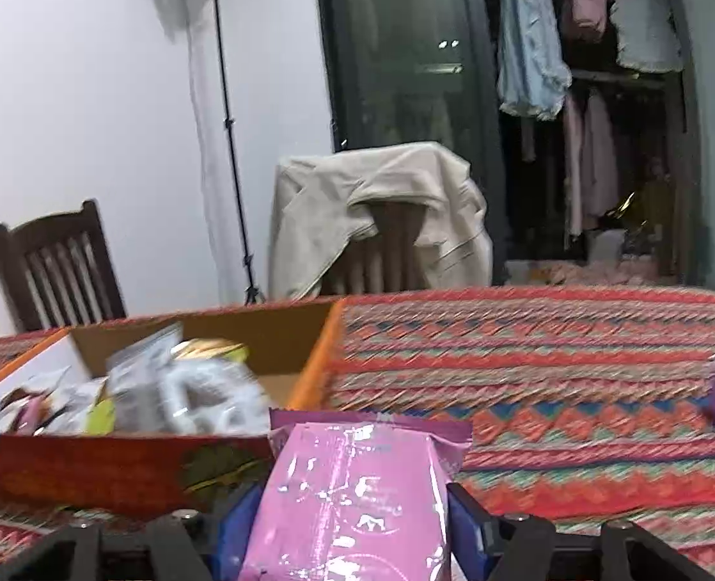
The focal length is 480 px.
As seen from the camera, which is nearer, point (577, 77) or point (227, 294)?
point (227, 294)

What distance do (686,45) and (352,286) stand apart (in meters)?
2.023

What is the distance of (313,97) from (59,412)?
1752 millimetres

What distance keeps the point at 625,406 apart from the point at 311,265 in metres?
0.938

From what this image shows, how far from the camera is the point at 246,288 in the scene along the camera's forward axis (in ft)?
6.406

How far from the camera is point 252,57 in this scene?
1751 mm

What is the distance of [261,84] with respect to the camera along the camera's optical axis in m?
1.785

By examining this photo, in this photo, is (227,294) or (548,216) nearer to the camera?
(227,294)

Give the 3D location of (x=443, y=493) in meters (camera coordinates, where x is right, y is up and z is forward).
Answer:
(0.023, -0.053, 0.116)

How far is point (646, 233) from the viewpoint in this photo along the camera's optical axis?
3322 mm

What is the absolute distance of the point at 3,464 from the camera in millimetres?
257

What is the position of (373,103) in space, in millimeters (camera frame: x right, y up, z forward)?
(70, 817, 1961)

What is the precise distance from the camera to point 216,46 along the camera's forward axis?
1696 mm

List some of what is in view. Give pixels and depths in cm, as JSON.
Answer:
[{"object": "light stand", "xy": [230, 130], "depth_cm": 177.7}, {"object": "pink snack packet", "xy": [351, 515], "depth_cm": 10.7}]

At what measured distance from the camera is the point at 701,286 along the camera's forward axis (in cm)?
198.9

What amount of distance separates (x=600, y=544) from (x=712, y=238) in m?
2.537

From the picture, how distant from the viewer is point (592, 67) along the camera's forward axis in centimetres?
258.8

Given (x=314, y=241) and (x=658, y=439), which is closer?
(x=658, y=439)
